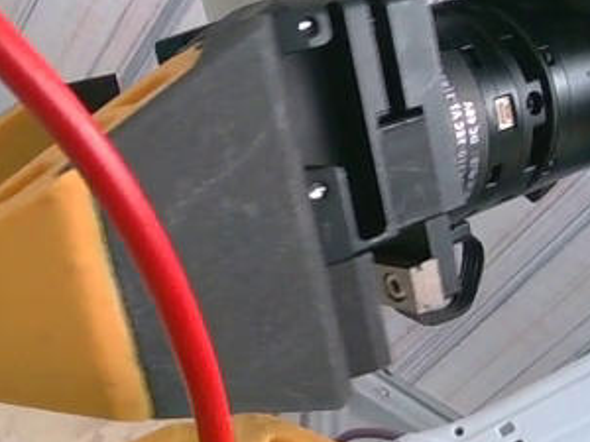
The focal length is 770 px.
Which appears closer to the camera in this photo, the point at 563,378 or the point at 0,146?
the point at 0,146

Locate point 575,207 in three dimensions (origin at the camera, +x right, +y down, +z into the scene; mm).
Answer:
(250, -14, 720)

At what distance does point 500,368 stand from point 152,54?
0.469 meters

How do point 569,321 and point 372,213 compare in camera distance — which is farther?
point 569,321

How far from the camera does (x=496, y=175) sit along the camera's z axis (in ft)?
0.609

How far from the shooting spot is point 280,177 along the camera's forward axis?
109 millimetres

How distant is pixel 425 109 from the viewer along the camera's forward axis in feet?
0.451

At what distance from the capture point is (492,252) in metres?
0.749

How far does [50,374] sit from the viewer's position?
10.0 centimetres

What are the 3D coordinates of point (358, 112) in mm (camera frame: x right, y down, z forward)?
(10, -18, 127)

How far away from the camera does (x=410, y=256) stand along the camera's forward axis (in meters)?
0.150

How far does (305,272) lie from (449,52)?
0.282 feet

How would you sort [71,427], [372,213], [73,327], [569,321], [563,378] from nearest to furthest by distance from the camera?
[73,327] → [372,213] → [563,378] → [71,427] → [569,321]

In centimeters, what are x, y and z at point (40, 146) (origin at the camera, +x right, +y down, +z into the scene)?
(-6.0, -1.8, 17.5)

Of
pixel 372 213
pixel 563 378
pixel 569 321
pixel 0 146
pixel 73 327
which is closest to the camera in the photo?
pixel 73 327

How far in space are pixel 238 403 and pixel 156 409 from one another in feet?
0.043

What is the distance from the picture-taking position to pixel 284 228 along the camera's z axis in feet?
0.363

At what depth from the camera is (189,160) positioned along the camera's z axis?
10.3 cm

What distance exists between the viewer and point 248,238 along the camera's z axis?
0.355ft

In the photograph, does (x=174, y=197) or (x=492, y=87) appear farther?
(x=492, y=87)

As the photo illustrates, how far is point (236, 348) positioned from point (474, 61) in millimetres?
102

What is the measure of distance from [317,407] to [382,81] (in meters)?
0.053

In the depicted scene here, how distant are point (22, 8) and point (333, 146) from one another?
614 mm
